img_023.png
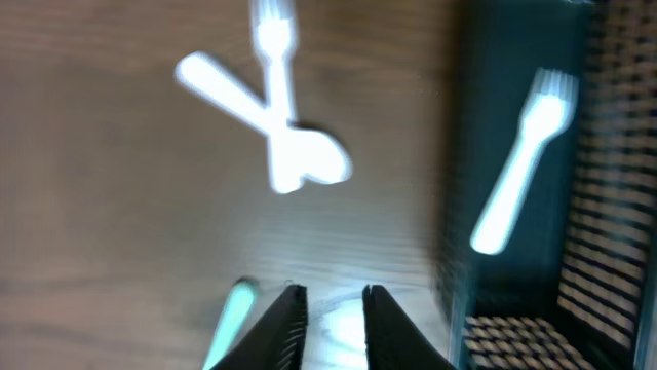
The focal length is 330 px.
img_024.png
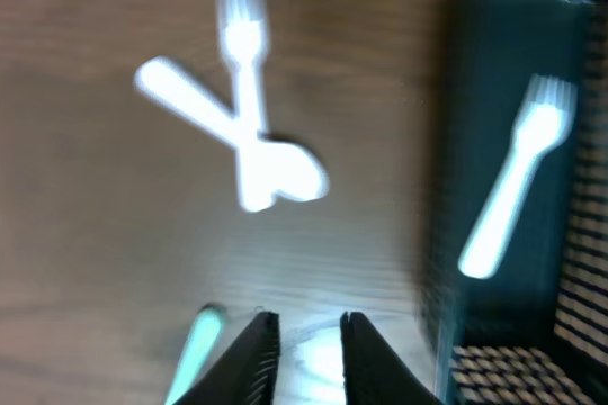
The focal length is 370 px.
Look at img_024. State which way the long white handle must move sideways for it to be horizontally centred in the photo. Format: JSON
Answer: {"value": "left"}
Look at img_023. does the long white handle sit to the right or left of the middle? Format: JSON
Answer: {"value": "right"}
